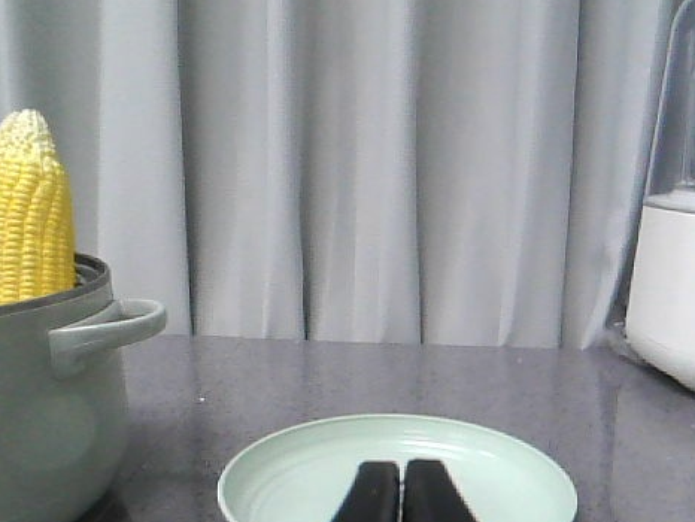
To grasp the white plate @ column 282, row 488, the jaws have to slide left.
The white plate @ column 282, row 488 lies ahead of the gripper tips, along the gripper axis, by 10.8 inches.
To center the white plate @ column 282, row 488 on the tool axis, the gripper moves 2.7 inches left and 6.8 inches down.
